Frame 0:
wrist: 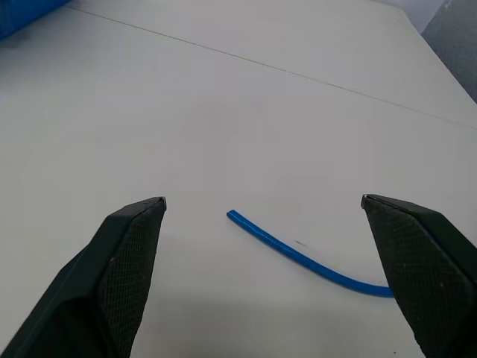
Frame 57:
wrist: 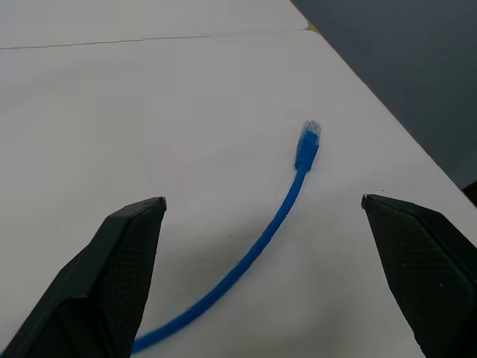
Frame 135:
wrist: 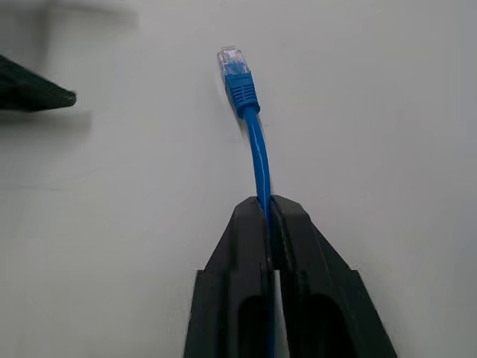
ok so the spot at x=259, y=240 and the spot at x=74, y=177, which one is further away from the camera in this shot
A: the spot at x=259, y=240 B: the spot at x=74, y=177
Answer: B
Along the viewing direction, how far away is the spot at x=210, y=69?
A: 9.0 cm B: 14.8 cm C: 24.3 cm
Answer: B
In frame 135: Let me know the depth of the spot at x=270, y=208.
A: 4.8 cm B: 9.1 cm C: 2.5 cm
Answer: B
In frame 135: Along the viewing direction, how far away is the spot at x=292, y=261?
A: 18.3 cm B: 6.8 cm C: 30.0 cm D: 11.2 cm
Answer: B
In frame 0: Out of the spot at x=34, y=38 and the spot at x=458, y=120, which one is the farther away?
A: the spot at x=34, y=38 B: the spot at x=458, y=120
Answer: B
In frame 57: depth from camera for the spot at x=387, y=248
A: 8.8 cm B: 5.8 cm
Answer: A
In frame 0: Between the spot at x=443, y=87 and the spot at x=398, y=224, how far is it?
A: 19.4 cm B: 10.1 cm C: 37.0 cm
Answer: C
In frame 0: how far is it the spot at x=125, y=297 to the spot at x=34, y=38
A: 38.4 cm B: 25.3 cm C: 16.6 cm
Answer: B
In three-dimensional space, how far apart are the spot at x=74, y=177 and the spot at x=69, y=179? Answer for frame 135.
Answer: 0.2 cm.
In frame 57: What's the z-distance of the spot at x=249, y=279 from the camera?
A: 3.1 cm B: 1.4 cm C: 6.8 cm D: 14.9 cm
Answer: D
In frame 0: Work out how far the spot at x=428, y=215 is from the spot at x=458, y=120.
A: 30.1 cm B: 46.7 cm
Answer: A
